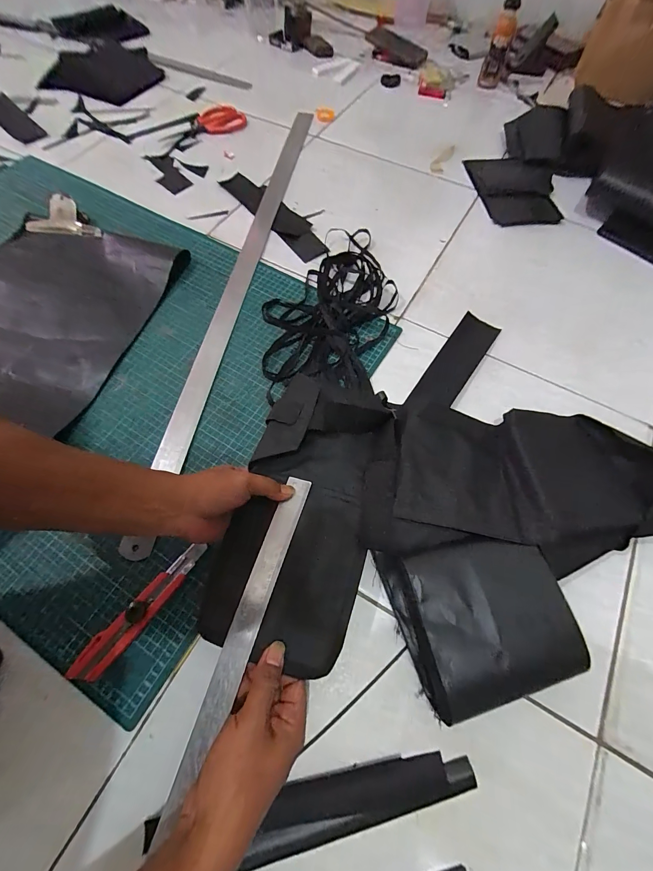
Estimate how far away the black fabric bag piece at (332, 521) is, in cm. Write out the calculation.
Opposite edges: (357, 391), (257, 656)
True span across the line of sight ≈ 31.9 cm
Span in pixels = √((357 − 257)² + (656 − 391)²) = 283 px
Focal length ≈ 340 px
Depth = focal length × true span ÷ span in pixels = 340 × 31.9 ÷ 283 = 38.3 cm
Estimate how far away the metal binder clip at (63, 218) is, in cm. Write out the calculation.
Opposite edges: (24, 226), (101, 231)
True span across the line of sight ≈ 13.9 cm
Span in pixels = √((101 − 24)² + (231 − 226)²) = 77 px
Depth = focal length × true span ÷ span in pixels = 340 × 13.9 ÷ 77 = 61.4 cm
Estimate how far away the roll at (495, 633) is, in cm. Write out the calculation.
Opposite edges: (452, 544), (514, 702)
True span across the line of sight ≈ 17.8 cm
Span in pixels = √((514 − 452)² + (702 − 544)²) = 170 px
Depth = focal length × true span ÷ span in pixels = 340 × 17.8 ÷ 170 = 35.6 cm
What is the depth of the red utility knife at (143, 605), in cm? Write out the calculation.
Opposite edges: (202, 544), (74, 680)
True span across the line of sight ≈ 20.3 cm
Span in pixels = √((202 − 74)² + (680 − 544)²) = 187 px
Depth = focal length × true span ÷ span in pixels = 340 × 20.3 ÷ 187 = 36.9 cm
